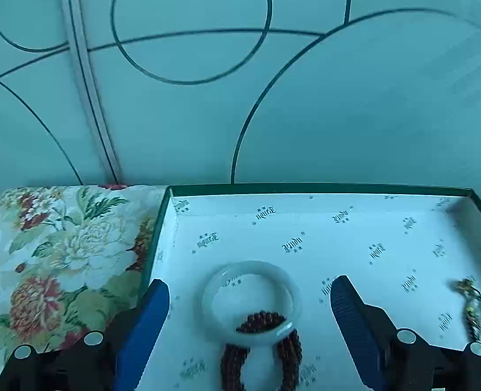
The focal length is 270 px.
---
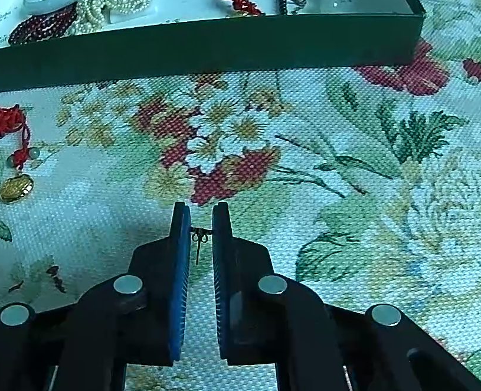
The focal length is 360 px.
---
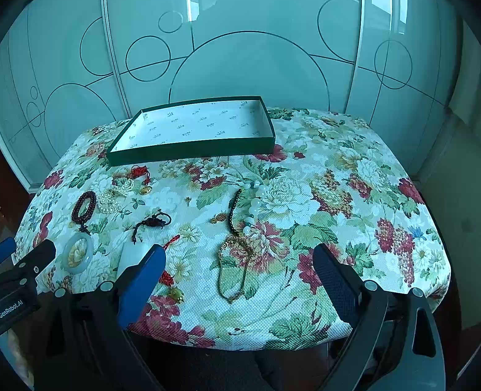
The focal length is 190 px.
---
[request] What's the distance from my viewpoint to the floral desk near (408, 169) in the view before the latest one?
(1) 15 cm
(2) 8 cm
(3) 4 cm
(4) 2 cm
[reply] 1
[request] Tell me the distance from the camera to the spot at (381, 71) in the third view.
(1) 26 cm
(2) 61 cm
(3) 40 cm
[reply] 3
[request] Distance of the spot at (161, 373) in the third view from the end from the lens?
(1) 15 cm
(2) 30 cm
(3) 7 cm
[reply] 1
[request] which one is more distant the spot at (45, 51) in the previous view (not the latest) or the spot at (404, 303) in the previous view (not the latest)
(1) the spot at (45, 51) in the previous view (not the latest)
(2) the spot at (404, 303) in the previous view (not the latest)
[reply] 1
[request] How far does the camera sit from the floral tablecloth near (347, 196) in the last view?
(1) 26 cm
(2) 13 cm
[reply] 1
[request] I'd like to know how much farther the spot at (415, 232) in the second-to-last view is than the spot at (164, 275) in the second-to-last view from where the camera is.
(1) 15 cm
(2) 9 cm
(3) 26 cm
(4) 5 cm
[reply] 4
